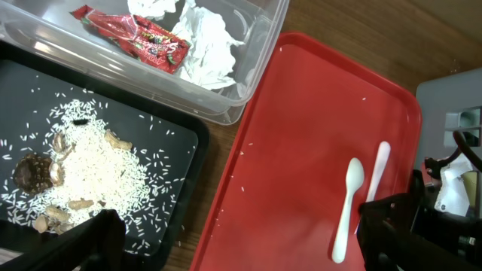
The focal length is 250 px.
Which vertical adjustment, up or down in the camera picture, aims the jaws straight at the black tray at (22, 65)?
Up.
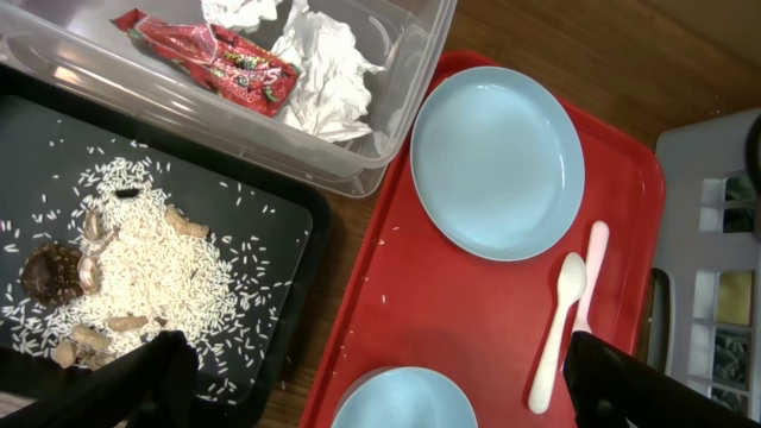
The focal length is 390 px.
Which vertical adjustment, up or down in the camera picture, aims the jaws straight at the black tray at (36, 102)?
Up.
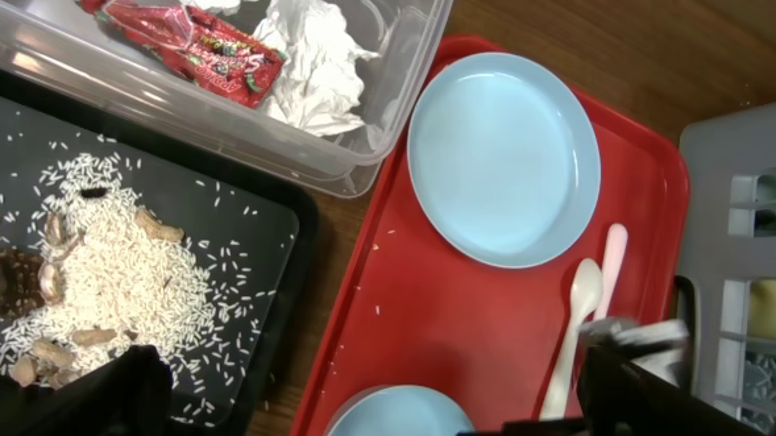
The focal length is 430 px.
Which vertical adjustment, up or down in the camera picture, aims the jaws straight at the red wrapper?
Up.
